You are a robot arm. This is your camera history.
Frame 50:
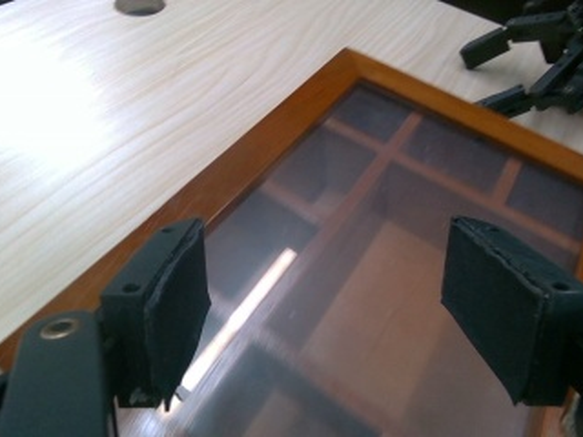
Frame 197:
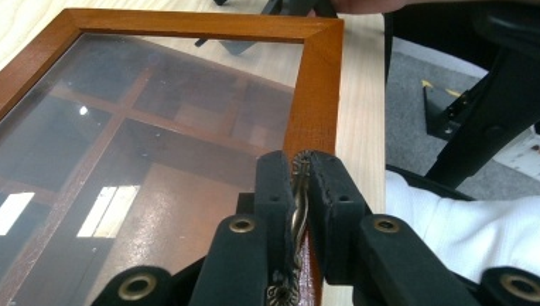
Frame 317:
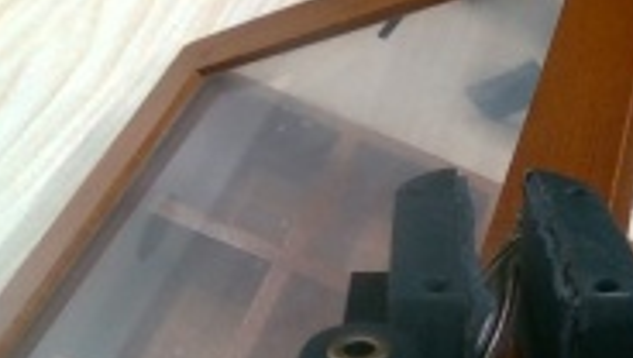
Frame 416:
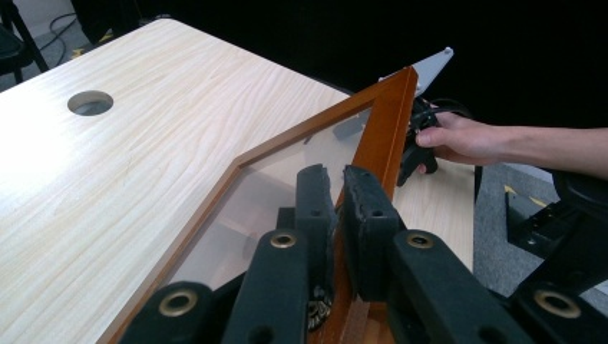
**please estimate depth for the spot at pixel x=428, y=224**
0.398 m

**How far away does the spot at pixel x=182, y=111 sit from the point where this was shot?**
0.423 m

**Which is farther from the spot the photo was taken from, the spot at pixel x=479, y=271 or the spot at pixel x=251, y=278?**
the spot at pixel x=479, y=271

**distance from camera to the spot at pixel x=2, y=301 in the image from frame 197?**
0.116 m

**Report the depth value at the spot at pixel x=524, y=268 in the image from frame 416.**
1.257 m

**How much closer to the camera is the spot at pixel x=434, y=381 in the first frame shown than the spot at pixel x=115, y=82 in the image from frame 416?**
0.228 m

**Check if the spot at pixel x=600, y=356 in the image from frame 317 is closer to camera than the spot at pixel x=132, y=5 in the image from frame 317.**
yes

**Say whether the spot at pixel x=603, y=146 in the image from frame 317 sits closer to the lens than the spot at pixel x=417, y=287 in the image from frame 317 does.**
no

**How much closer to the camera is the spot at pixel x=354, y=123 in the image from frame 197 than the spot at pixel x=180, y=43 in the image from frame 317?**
0.073 m

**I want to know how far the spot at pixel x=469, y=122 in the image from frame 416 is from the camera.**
0.378 m

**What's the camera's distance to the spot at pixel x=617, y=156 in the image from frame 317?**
0.133 m

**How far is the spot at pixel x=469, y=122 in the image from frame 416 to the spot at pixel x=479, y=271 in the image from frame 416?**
1.050 m

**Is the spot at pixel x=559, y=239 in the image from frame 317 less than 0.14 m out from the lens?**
yes

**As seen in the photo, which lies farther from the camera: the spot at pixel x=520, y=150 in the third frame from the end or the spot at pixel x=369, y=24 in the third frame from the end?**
the spot at pixel x=520, y=150 in the third frame from the end

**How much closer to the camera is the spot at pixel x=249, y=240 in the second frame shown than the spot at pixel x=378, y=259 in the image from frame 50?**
0.169 m

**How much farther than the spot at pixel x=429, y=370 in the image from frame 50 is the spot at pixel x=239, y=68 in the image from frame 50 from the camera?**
0.145 m

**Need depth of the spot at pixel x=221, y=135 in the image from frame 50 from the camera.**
0.297 m

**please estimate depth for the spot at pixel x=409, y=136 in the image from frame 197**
1.316 m

